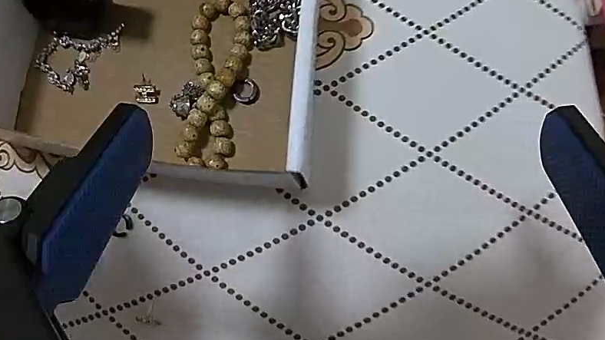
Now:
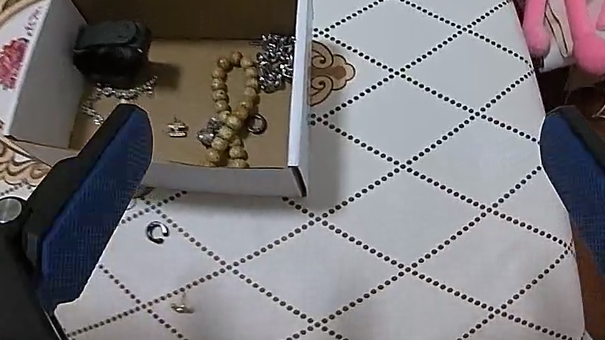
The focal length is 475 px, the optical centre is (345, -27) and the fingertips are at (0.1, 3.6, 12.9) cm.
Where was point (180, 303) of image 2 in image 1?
[146, 313]
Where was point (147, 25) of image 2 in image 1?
out of view
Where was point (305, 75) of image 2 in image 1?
[313, 34]
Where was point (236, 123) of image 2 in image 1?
[220, 90]
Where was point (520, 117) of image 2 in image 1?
[572, 96]
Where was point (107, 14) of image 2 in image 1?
out of view
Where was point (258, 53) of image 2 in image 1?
out of view
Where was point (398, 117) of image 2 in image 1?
[425, 92]
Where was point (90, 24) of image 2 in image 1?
out of view
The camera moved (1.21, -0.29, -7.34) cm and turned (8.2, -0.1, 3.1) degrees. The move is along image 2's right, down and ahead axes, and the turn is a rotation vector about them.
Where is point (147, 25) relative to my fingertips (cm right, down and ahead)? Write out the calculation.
In image 1: out of view, so can't triangulate
Depth by eye ≈ 32.5 cm
Right of the camera ≈ -14.5 cm
Down from the camera ≈ 3.8 cm
From the fingertips = (right, down, depth) − fingertips = (-14.5, 3.8, 32.5) − (0.1, 3.6, 12.9) = (-14.6, 0.2, 19.6) cm
Would closing now pinch that exact spot? no
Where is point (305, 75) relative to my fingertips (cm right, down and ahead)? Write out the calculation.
In image 1: (313, 34)
Lens distortion: small
Without the rotation = (313, 34) rotated by (-8.2, 0.1, -3.1) degrees = (318, 107)
Disparity in y = 107 − 75 = 32 px
Pixels from centre = 107 − (-27) = 134 px
Depth = (focal length × move down − pixels from centre × move ahead) ÷ disparity = (475 × (-0.29) − 134 × (-7.34)) ÷ 32 = (-137.75 − (-983.56)) ÷ 32 = 845.81 ÷ 32 = 26.4 cm
Right of the camera ≈ -2.3 cm
Down from the camera ≈ 5.8 cm
From the fingertips = (right, down, depth) − fingertips = (-2.3, 5.8, 26.4) − (0.1, 3.6, 12.9) = (-2.4, 2.2, 13.5) cm
Would closing now pinch that exact spot? no
